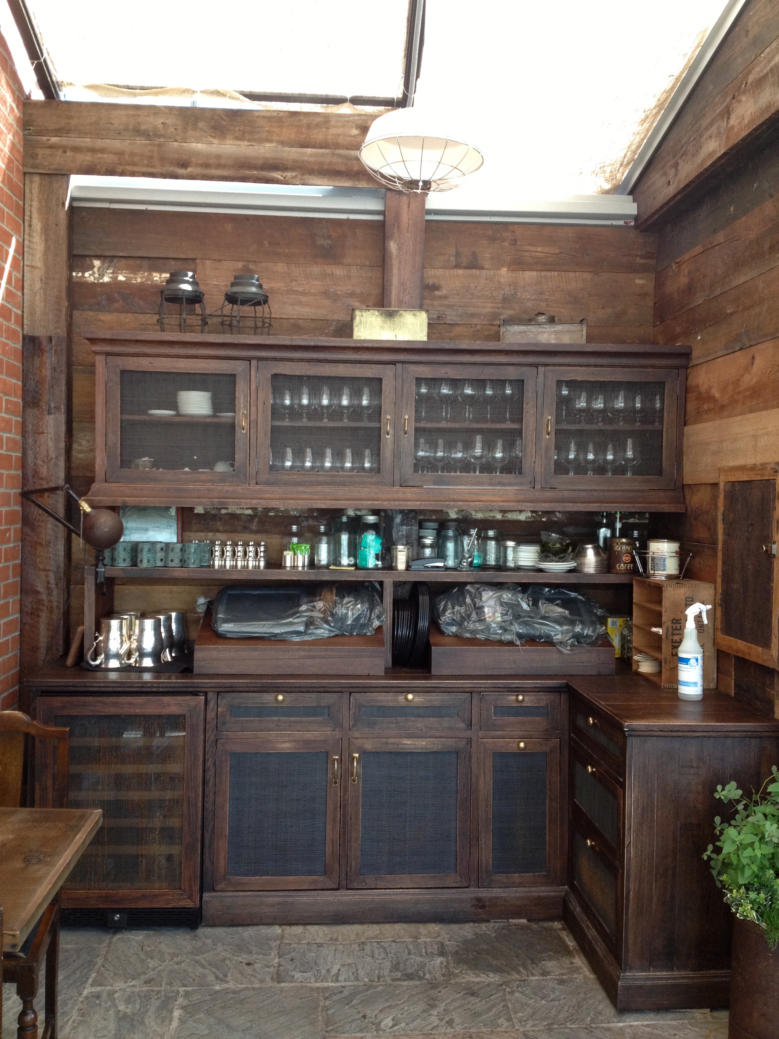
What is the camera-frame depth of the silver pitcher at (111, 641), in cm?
421.1
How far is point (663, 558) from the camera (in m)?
4.128
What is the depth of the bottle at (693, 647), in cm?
367.8
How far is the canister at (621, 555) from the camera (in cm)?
439.2
